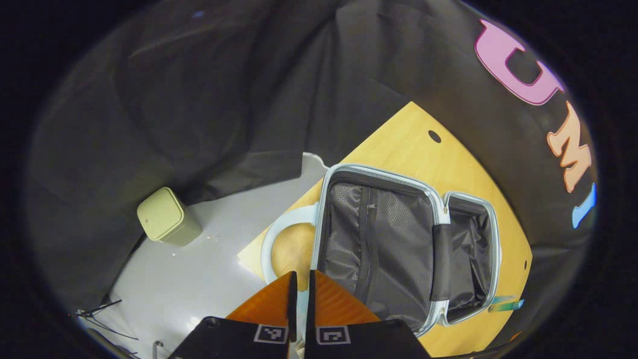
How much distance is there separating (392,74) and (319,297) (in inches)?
29.98

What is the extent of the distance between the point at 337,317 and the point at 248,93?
0.62 meters

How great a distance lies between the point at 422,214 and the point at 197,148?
2.106 ft

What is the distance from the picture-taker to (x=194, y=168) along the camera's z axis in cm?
59.1

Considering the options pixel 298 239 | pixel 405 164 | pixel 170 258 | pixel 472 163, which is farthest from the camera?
pixel 170 258

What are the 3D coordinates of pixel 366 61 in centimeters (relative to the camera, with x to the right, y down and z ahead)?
(18.2, -50.2, 57.5)

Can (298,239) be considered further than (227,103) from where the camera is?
No

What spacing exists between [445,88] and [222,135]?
0.77 m

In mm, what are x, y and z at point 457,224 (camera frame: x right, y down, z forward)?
(329, 111, 359)

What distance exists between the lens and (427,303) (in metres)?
0.21

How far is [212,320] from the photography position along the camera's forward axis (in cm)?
5.3

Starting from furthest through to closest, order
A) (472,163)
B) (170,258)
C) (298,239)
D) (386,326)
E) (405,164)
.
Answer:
(170,258) > (472,163) > (405,164) > (298,239) > (386,326)

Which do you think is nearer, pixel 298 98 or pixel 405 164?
pixel 405 164

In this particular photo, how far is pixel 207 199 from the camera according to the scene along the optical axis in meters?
0.87

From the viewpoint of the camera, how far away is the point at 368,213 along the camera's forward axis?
0.28 metres

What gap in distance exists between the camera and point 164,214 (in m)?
0.59

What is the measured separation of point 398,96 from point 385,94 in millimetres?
53

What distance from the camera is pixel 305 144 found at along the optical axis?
104.8 centimetres

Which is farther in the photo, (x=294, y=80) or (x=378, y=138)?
(x=294, y=80)

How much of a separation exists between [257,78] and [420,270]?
652 millimetres

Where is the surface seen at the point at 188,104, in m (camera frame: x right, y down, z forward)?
(-0.314, -0.221, 0.364)

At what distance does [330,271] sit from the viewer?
0.22 meters

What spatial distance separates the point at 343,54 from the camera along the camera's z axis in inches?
22.83
